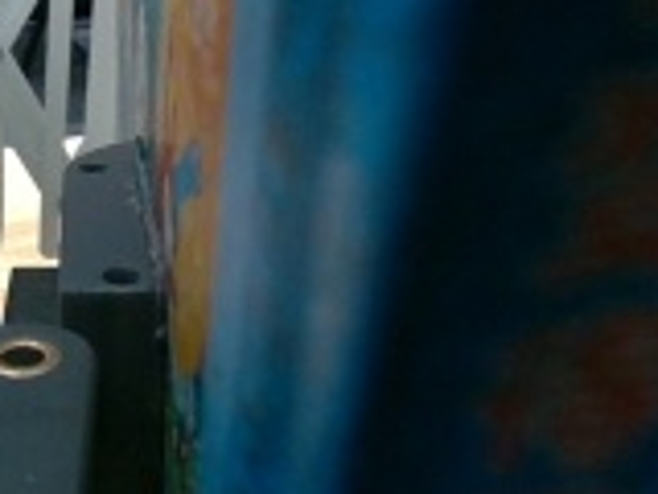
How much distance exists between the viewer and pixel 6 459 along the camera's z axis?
6.4 centimetres

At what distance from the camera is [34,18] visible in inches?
9.86

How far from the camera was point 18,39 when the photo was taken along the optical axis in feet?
0.82

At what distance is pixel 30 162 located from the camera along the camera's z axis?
0.28 m
